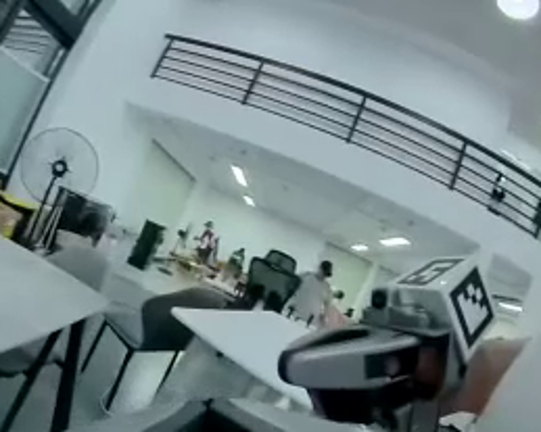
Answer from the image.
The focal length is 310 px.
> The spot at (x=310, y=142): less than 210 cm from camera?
no
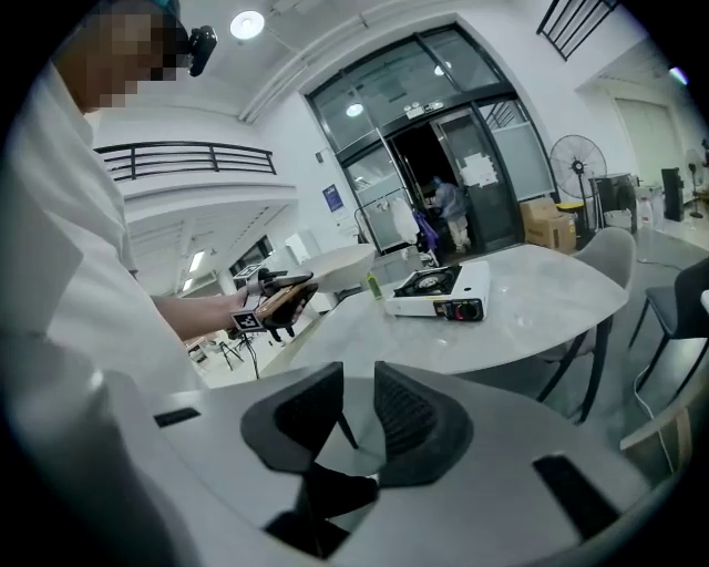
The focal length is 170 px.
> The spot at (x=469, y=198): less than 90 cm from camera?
no
